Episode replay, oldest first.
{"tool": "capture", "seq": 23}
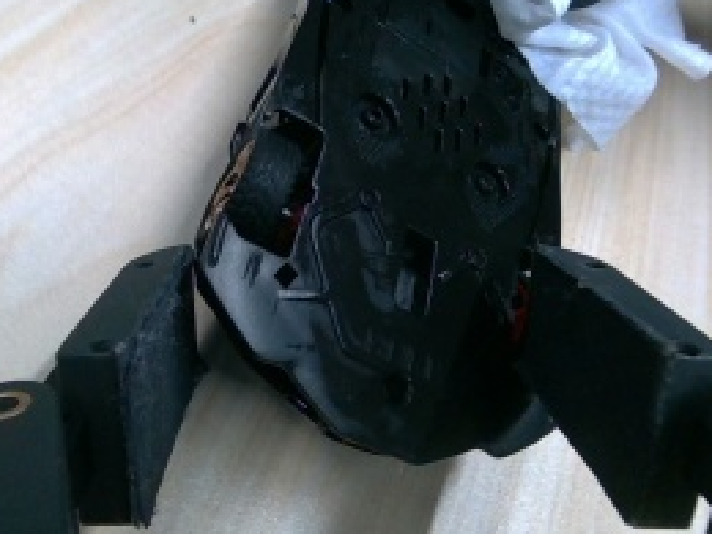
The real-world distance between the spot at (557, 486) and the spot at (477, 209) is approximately 6 centimetres.
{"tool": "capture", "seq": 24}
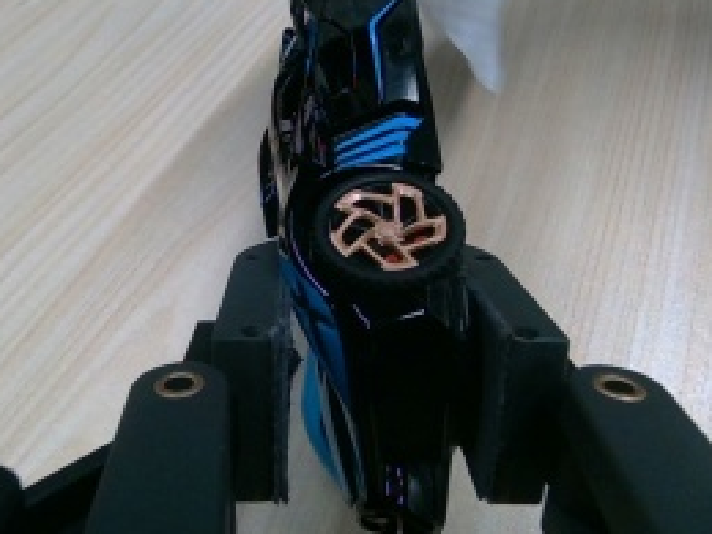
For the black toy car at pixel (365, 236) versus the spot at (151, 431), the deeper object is the black toy car at pixel (365, 236).
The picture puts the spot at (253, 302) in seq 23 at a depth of 8 centimetres.
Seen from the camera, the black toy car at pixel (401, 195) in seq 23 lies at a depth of 10 centimetres.
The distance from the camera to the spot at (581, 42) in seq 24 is 22 centimetres.
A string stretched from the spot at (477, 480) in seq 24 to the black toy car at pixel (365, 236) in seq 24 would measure 4 centimetres.
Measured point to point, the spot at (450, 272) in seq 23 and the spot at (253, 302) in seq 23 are 3 centimetres apart.
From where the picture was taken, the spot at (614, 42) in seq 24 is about 22 centimetres away.
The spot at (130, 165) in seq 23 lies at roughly 13 centimetres from the camera.
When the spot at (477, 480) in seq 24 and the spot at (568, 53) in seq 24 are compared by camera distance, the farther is the spot at (568, 53) in seq 24.
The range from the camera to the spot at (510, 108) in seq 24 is 20 centimetres.
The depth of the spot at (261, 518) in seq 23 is 10 centimetres.
